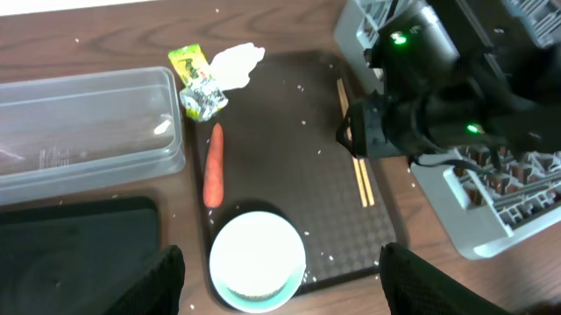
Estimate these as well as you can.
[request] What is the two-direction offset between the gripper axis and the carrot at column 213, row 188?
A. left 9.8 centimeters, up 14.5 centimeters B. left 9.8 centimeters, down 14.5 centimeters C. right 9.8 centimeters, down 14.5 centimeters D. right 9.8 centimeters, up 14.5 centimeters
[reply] B
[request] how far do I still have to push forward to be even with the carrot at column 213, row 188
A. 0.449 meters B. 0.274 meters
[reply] B
